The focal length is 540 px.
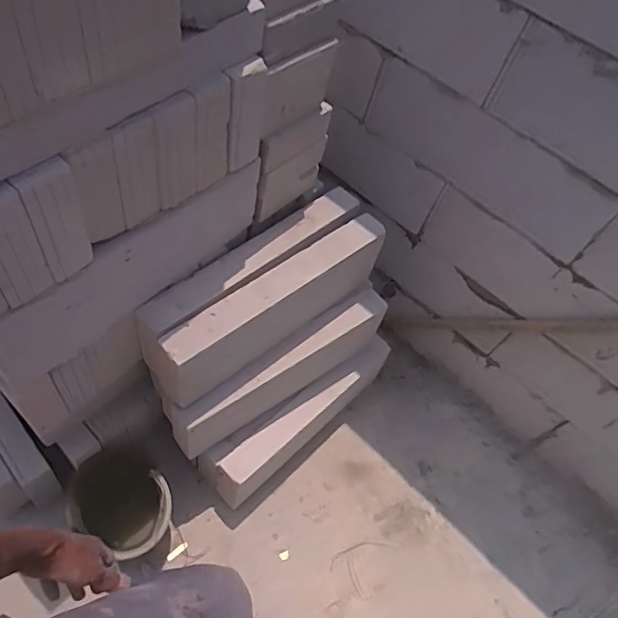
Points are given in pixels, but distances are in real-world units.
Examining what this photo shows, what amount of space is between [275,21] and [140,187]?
336 mm

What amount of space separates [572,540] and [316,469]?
706 millimetres

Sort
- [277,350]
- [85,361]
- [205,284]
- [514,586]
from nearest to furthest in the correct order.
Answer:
1. [85,361]
2. [205,284]
3. [277,350]
4. [514,586]

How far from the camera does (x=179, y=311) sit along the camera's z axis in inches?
40.52

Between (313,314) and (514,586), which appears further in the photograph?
(514,586)

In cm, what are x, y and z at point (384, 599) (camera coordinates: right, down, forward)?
(17.7, 71.6, 135.8)

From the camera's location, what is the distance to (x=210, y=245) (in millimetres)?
1052

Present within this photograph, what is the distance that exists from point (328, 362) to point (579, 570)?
0.848 metres

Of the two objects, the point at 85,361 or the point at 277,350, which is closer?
the point at 85,361

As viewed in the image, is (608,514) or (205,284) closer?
(205,284)

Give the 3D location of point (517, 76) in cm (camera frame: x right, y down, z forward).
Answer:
(39.0, -44.2, 108.4)

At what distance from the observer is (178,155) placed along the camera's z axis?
858 millimetres

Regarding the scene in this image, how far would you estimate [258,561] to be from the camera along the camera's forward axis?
134.8cm

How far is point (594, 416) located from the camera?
1.428 m

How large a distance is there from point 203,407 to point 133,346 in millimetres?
203

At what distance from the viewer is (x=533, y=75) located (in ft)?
3.492

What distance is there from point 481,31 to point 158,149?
67.1cm

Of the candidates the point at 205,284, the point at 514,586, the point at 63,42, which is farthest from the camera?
the point at 514,586

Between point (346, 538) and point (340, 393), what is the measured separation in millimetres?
375

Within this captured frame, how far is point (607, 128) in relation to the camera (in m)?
1.040

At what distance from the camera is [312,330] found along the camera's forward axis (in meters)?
1.329

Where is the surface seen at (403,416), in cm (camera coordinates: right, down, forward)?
(26.7, 31.6, 163.4)

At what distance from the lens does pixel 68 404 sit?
1.023m
